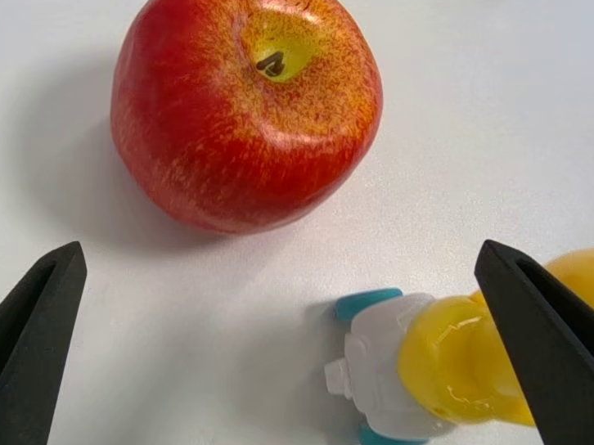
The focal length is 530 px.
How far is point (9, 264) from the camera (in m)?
0.18
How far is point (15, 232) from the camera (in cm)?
17.9
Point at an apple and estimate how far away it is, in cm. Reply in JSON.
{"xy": [245, 104], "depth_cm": 13.5}
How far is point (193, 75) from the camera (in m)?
0.13
